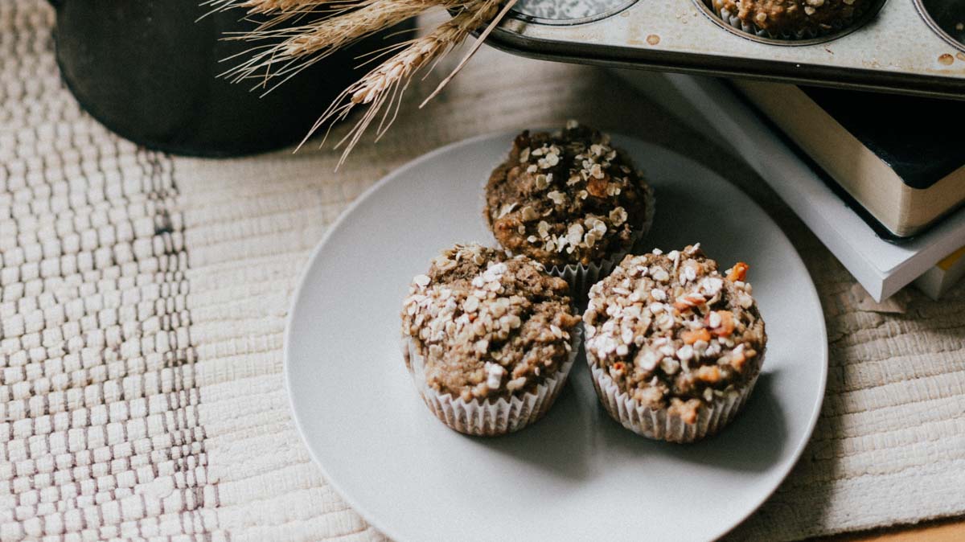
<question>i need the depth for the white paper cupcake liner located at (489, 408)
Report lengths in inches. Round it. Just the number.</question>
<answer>22</answer>
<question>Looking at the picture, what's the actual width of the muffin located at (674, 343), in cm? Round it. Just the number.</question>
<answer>7</answer>
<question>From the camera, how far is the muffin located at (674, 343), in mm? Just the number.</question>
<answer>542</answer>
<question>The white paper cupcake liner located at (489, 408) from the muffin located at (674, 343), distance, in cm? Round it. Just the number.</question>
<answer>7</answer>
